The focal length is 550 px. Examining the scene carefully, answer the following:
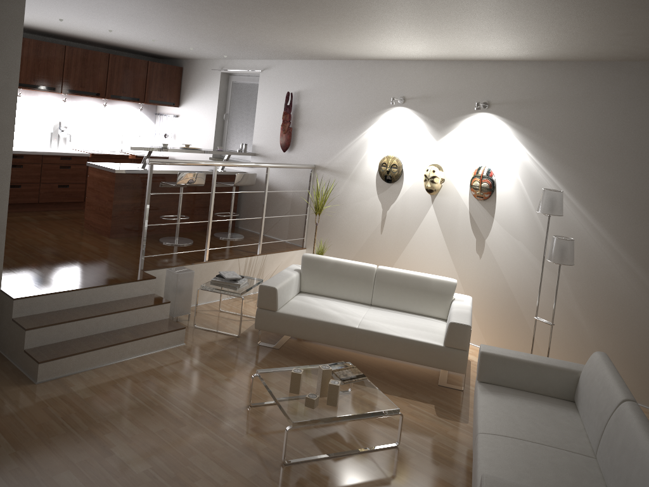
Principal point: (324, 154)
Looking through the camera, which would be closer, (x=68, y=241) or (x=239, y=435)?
(x=239, y=435)

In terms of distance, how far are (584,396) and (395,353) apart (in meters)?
1.48

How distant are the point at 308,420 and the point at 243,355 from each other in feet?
4.98

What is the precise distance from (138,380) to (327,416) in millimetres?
1530

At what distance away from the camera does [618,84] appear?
4.71 metres

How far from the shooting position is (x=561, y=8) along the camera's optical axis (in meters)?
3.24

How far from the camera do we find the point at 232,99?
26.8ft

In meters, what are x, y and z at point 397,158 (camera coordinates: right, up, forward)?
(0.80, -0.05, 6.09)

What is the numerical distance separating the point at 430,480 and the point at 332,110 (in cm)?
432

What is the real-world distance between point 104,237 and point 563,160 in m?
4.92

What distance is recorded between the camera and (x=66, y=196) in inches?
298

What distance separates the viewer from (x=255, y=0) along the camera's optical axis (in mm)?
3944

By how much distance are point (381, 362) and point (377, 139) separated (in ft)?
8.11

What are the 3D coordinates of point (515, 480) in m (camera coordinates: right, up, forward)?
(0.90, -1.54, 2.63)

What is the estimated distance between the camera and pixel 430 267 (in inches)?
229

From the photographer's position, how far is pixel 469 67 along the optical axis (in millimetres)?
5603

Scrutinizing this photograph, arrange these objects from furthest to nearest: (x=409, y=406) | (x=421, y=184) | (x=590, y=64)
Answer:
1. (x=421, y=184)
2. (x=590, y=64)
3. (x=409, y=406)

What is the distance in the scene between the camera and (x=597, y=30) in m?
3.69

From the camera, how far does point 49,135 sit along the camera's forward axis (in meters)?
7.74

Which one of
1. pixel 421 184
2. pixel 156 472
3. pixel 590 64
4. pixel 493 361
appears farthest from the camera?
pixel 421 184

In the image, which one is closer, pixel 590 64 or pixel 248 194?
pixel 590 64

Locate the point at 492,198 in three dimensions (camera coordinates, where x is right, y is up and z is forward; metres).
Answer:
(1.64, -0.43, 5.40)

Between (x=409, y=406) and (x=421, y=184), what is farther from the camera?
(x=421, y=184)
